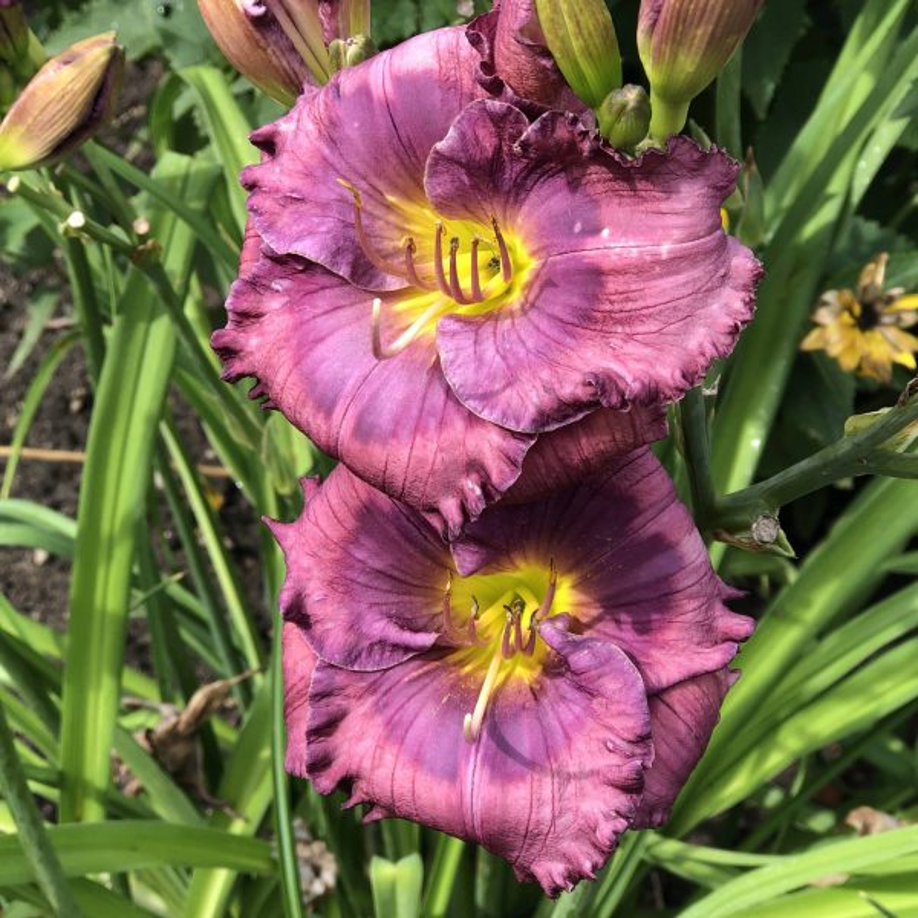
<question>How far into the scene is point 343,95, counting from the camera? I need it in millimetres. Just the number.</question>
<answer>465</answer>
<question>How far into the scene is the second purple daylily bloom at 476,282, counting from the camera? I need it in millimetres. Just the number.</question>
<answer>458</answer>
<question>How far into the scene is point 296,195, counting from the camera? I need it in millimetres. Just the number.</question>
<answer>469</answer>
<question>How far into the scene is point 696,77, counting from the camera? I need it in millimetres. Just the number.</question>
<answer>444</answer>
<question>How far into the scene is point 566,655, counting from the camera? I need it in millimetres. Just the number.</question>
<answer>475</answer>
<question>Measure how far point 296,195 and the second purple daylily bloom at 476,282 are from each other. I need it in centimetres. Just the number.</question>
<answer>5.7</answer>
